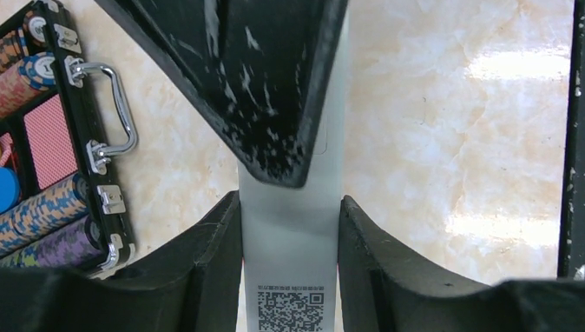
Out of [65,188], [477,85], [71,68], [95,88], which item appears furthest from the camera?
[95,88]

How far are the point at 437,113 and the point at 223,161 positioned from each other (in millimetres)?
186

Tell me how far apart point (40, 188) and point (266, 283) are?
0.362m

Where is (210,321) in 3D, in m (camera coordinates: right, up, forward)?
(-0.017, -0.032, 0.079)

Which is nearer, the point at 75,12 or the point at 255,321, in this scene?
the point at 255,321

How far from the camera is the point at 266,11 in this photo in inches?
2.68

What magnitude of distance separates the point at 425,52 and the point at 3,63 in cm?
43.7

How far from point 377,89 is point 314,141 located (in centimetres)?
23.2

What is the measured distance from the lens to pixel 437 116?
11.16 inches

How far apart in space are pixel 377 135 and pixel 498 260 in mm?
124

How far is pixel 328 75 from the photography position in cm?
7.4

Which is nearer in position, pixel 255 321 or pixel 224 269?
pixel 224 269

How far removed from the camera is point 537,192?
259 mm

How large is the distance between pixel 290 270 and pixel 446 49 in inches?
8.92

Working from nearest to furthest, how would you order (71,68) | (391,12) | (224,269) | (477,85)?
1. (224,269)
2. (477,85)
3. (391,12)
4. (71,68)

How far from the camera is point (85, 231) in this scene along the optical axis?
13.23 inches

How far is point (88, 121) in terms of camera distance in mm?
370

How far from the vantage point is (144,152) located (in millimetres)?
375

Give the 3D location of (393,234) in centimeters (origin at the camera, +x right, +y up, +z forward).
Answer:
(7.8, -5.2, 29.0)

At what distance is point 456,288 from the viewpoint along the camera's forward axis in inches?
2.56

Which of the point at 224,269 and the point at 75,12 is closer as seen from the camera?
the point at 224,269

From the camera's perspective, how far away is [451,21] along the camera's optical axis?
28.3 cm

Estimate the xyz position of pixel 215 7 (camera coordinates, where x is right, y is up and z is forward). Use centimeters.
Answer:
(-1.4, 3.0, 6.9)
